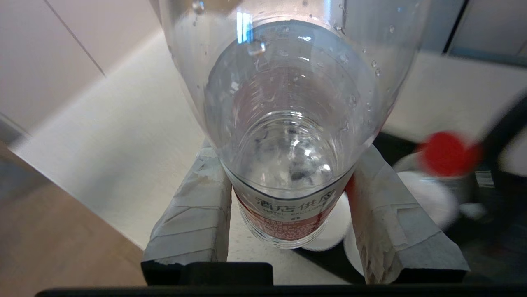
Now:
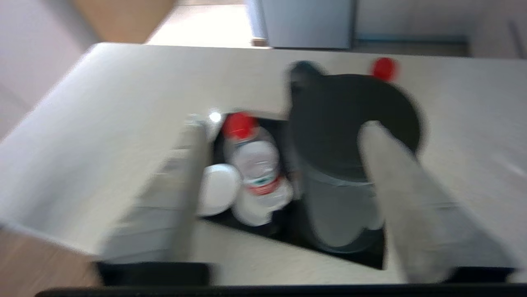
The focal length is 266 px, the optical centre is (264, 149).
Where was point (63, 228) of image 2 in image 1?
[126, 217]
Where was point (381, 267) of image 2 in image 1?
out of view
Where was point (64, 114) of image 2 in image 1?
[146, 79]
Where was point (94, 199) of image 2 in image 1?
[166, 188]
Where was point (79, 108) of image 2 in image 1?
[162, 75]
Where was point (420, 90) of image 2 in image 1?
out of view
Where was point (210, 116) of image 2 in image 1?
hidden
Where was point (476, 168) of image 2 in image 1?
out of view
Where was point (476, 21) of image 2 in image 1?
out of view
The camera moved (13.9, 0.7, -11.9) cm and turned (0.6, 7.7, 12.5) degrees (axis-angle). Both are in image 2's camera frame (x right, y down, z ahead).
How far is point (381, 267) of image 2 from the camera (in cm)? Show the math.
In image 1: out of view, so can't triangulate
Depth by eye ≈ 37.3 cm
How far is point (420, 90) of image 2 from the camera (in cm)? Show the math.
In image 1: out of view, so can't triangulate
Depth by eye ≈ 53.3 cm
